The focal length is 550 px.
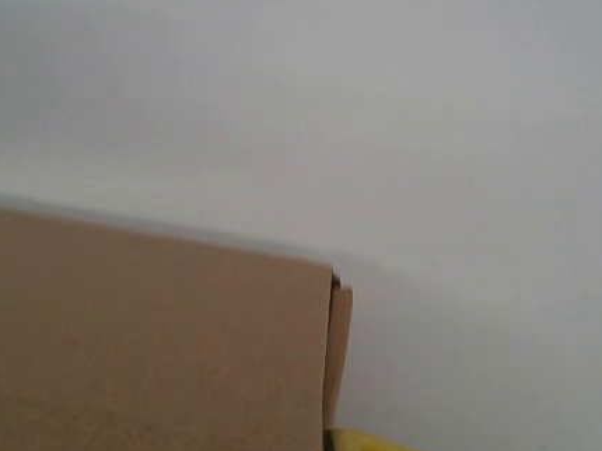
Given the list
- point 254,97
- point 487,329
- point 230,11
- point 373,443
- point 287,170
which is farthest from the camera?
point 230,11

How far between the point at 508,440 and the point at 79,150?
197 mm

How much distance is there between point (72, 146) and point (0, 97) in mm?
48

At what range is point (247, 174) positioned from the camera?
0.23 meters

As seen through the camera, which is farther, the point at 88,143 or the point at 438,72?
the point at 438,72

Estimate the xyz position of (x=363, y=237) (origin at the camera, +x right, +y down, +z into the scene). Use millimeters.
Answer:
(24, 5, 213)

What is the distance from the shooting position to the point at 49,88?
0.25 m

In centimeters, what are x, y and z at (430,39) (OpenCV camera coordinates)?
(7.0, -9.9, 29.7)

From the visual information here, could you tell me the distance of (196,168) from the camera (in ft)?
0.75

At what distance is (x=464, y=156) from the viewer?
244mm

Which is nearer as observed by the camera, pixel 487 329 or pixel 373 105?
pixel 487 329

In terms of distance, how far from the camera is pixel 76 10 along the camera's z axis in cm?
29.1

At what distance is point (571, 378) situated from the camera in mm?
181

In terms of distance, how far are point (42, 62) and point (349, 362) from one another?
20.3cm

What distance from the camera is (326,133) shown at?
247 millimetres

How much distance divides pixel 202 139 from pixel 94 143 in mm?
45

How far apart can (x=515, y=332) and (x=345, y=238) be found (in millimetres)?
71

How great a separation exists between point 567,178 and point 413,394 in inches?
5.06

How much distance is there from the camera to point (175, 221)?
211 millimetres

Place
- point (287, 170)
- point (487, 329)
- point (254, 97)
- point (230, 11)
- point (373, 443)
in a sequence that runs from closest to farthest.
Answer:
point (373, 443) → point (487, 329) → point (287, 170) → point (254, 97) → point (230, 11)

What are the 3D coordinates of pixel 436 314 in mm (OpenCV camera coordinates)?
(48, 32, 194)

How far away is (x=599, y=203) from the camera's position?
0.762 feet

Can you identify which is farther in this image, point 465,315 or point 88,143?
point 88,143
